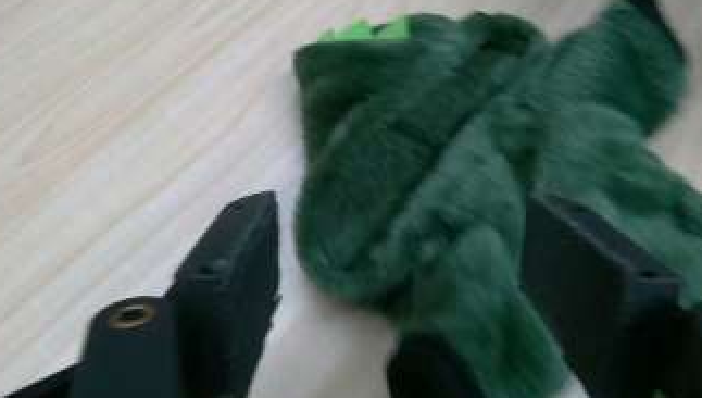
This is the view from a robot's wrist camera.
Q: Checking: how far is the spot at pixel (529, 379) from my camera right now?
A. 13.3 centimeters
B. 3.0 centimeters
C. 6.3 centimeters
D. 1.4 centimeters
A: A
Q: In terms of depth, which comes first from the camera: the spot at pixel (342, 46) or the spot at pixel (257, 262)?
A. the spot at pixel (342, 46)
B. the spot at pixel (257, 262)
A: B
Q: Does the camera see the spot at pixel (661, 372) from a shorter distance than the spot at pixel (14, 268)?
A. No
B. Yes
A: B
Q: Is the spot at pixel (216, 151) less than 30 centimeters out from the lens?
A. No
B. Yes
A: B
Q: Give me the range from the camera to the spot at pixel (696, 179).
A. 44.5 centimeters
B. 9.5 centimeters
C. 4.4 centimeters
D. 20.5 centimeters
A: D
Q: how far apart the spot at pixel (216, 151) and the spot at pixel (661, 372)
A. 17.6 centimeters
B. 37.9 centimeters
A: A
